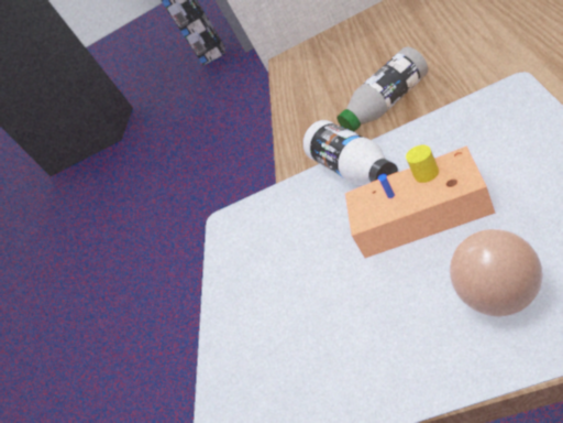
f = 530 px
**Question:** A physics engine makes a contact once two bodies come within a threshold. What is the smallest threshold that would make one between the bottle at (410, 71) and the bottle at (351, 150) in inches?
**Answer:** 0.5 inches

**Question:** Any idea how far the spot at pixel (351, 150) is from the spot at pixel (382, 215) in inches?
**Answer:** 4.0 inches

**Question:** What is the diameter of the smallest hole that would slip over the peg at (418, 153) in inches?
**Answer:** 1.0 inches

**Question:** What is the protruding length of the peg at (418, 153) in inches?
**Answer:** 1.1 inches

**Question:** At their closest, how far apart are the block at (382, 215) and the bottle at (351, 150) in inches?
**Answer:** 0.2 inches

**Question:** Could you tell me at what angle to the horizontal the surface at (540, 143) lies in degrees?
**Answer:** 0 degrees

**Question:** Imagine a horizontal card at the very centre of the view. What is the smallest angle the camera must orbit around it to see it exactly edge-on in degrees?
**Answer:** 36 degrees

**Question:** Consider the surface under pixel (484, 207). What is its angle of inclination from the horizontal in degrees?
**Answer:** 90 degrees

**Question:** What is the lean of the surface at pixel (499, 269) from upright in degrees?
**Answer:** 52 degrees

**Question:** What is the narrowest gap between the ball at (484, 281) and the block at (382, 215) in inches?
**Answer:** 2.3 inches

